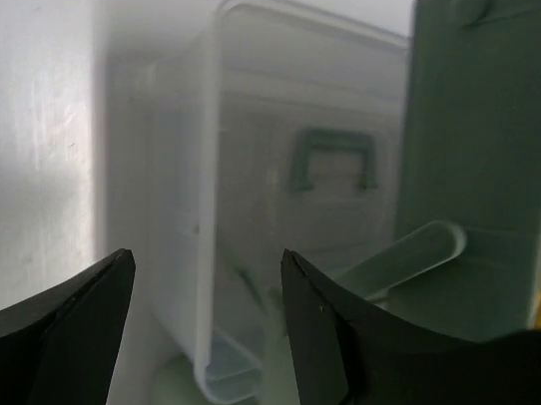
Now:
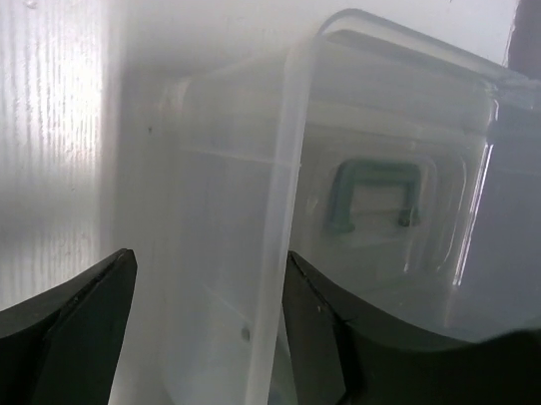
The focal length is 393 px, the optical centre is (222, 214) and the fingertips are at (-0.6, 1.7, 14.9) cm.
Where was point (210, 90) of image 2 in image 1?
[174, 69]
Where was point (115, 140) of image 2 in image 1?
[102, 114]
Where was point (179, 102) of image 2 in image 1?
[150, 79]
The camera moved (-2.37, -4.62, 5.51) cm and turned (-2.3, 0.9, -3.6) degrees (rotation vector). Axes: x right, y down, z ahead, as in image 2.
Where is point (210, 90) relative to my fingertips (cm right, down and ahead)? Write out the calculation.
In image 1: (174, 69)
Lens distortion: small
Corrected for the turn = (174, 69) rotated by (2.3, -0.9, 3.6) degrees = (177, 48)
Disparity in y = 48 - 90 = -42 px
Pixels from centre = 48 - 214 = -166 px
Depth = (focal length * move down - pixels from centre * move ahead) / disparity = (393 * (-4.62) - (-166) * 5.51) / (-42) = (-1815.66 - (-914.66)) / (-42) = -901 / (-42) = 21.5 cm
Right of the camera = (x - centre x) * depth / focal length = (210 - 222) * 21.5 / 393 = -0.7 cm
Down from the camera = (y - centre y) * depth / focal length = (90 - 214) * 21.5 / 393 = -6.8 cm
Offset = (right, down, depth) - fingertips = (-0.7, -6.8, 21.5) - (-0.6, 1.7, 14.9) = (-0.1, -8.5, 6.6) cm
If I closed now, would that point be between the fingertips? no
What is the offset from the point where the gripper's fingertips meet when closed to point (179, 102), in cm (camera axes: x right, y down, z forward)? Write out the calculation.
In image 1: (150, 79)
Lens distortion: small
Corrected for the turn = (150, 79) rotated by (2.3, -0.9, 3.6) degrees = (152, 56)
Disparity in y = 56 - 102 = -46 px
Pixels from centre = 56 - 214 = -158 px
Depth = (focal length * move down - pixels from centre * move ahead) / disparity = (393 * (-4.62) - (-158) * 5.51) / (-46) = (-1815.66 - (-870.58)) / (-46) = -945.08 / (-46) = 20.5 cm
Right of the camera = (x - centre x) * depth / focal length = (179 - 222) * 20.5 / 393 = -2.2 cm
Down from the camera = (y - centre y) * depth / focal length = (102 - 214) * 20.5 / 393 = -5.8 cm
Offset = (right, down, depth) - fingertips = (-2.2, -5.8, 20.5) - (-0.6, 1.7, 14.9) = (-1.6, -7.5, 5.6) cm
If I closed now, would that point be between the fingertips? no
